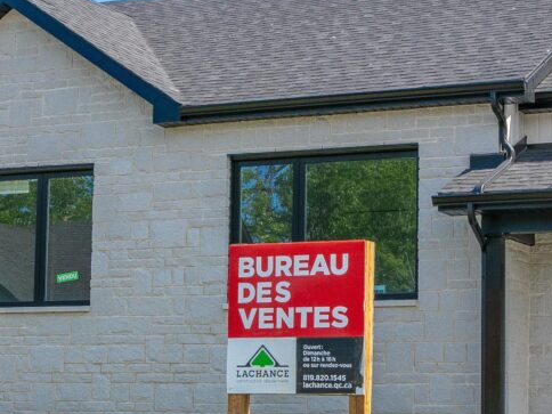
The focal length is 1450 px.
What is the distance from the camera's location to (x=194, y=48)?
1800 centimetres

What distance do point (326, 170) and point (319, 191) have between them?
0.23 metres

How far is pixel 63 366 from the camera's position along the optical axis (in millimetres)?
16030

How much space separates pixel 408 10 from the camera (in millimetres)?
17715

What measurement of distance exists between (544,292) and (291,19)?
5653 mm

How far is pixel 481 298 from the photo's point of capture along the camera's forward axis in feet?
46.2

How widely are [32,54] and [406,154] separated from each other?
184 inches

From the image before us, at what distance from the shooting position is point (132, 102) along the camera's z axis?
1620 centimetres

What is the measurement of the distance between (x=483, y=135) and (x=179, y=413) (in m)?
4.37

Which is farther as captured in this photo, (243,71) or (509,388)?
(243,71)

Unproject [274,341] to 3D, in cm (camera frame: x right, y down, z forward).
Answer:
(-1, 112, 1204)

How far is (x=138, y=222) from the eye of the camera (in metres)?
15.9

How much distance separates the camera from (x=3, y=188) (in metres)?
16.8

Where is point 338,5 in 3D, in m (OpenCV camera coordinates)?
(0.80, -2.58, 18.66)

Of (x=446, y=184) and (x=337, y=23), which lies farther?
(x=337, y=23)

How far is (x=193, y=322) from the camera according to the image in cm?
1550

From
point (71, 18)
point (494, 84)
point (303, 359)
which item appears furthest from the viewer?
point (71, 18)

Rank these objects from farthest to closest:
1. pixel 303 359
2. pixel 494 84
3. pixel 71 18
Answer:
1. pixel 71 18
2. pixel 494 84
3. pixel 303 359

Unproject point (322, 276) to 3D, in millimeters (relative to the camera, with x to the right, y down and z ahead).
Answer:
(382, 575, 11959)

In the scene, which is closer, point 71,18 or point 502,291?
point 502,291

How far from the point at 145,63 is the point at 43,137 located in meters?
1.47

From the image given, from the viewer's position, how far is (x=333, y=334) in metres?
11.9

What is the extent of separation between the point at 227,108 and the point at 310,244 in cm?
381
